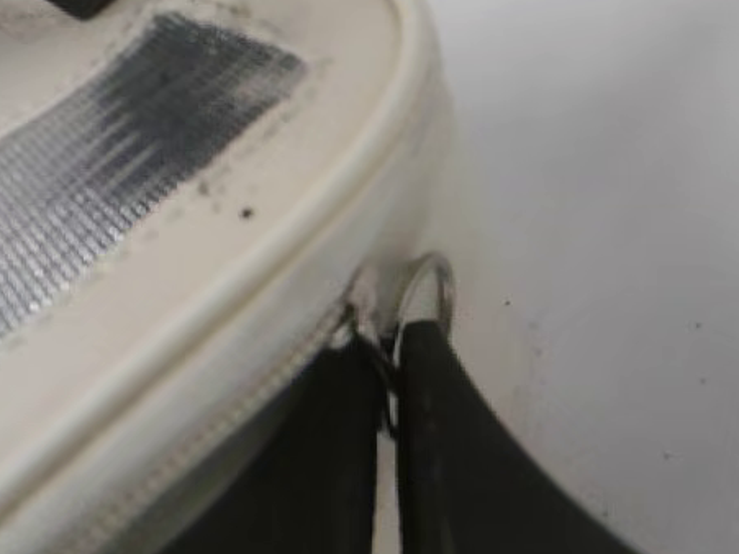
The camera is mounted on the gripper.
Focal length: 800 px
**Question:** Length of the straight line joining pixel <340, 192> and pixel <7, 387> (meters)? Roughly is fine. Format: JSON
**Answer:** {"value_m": 0.04}

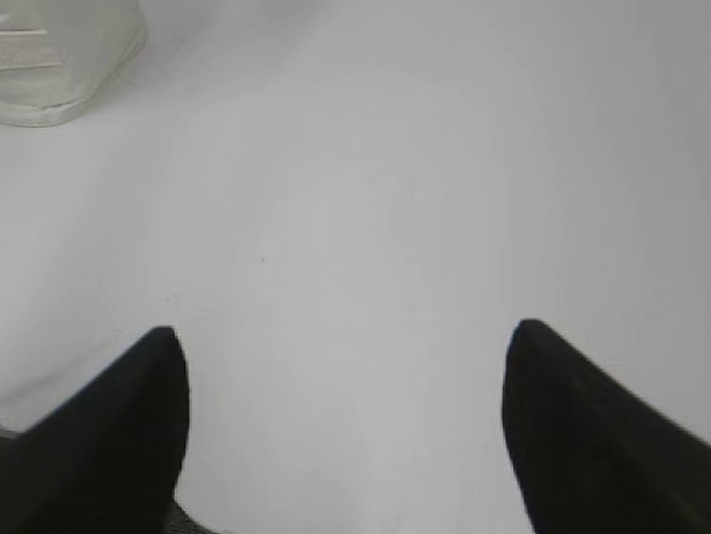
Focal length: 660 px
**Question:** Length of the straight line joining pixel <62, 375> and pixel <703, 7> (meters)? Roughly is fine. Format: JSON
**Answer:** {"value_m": 0.52}

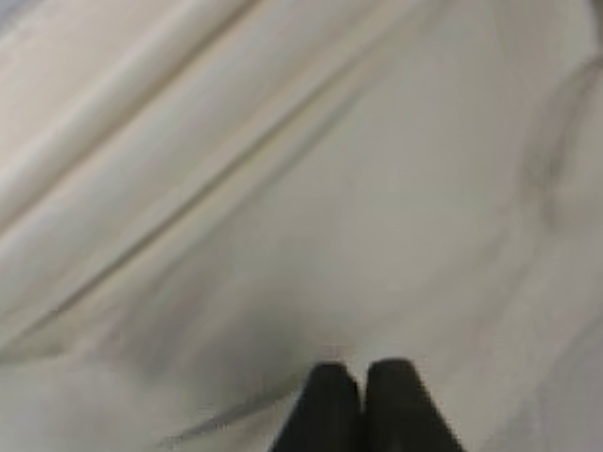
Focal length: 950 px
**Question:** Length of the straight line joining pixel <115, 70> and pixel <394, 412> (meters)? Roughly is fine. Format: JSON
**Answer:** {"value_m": 0.05}

